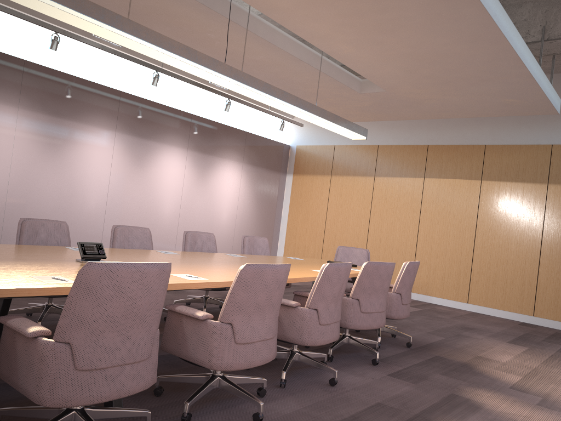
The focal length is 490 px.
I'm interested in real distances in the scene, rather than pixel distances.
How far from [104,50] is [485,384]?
5.91 metres

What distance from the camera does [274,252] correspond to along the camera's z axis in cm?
1160

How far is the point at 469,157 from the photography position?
9.04 meters

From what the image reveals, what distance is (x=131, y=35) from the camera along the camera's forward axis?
356 centimetres

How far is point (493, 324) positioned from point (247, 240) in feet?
13.5

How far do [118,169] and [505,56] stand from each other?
6.04 meters

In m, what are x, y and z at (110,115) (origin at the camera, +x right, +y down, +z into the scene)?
(-2.79, -1.55, 7.98)

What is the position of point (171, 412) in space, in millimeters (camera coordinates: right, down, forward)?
(-649, 1205, 2900)

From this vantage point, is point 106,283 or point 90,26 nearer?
point 106,283

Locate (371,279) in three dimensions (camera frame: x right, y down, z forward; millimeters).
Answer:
(825, 627, 4395)

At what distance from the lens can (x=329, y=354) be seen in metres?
4.38

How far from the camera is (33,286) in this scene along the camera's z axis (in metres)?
2.37

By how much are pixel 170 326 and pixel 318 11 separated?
9.82ft

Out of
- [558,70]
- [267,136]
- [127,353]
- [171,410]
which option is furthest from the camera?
[267,136]

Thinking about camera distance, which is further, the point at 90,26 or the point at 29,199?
the point at 29,199

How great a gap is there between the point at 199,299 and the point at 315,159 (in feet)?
20.0

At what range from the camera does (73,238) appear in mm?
7652

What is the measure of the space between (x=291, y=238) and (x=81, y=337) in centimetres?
943

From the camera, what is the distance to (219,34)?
203 inches

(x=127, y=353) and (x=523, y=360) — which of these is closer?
(x=127, y=353)

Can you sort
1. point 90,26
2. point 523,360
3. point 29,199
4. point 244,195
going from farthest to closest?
1. point 244,195
2. point 29,199
3. point 523,360
4. point 90,26

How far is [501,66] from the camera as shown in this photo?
16.7 feet

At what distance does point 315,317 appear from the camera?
361 centimetres
